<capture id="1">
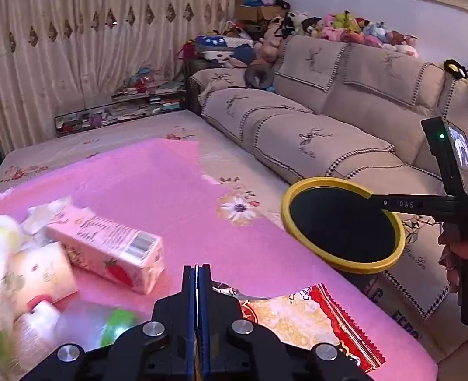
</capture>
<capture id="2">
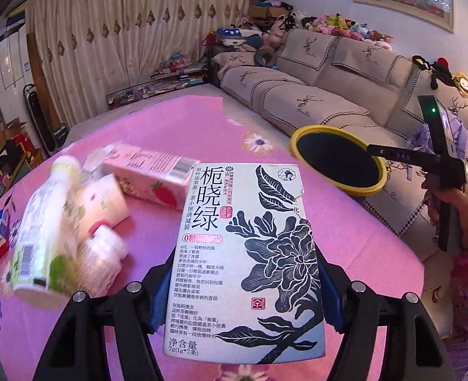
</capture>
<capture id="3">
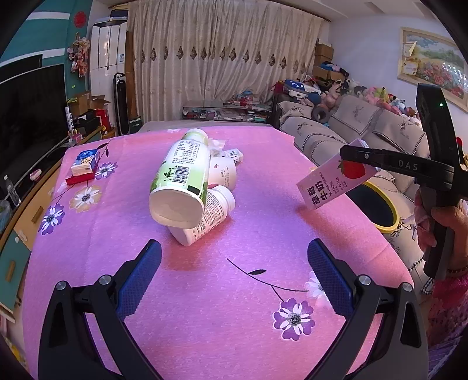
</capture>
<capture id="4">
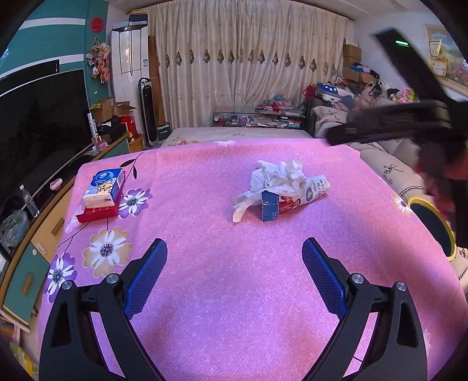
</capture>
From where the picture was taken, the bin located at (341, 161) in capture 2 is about 1.7 feet away.
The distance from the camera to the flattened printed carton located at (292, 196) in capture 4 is 0.7 feet.
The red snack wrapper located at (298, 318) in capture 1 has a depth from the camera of 0.4 feet.
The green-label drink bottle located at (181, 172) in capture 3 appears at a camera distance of 0.5 feet.
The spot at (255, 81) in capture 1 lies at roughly 7.1 feet from the camera.
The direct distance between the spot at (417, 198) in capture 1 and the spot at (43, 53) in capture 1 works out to 9.9 feet.
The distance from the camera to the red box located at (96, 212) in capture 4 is 0.7 feet.
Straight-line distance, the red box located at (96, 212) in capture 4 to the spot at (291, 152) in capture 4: 1.2 feet.
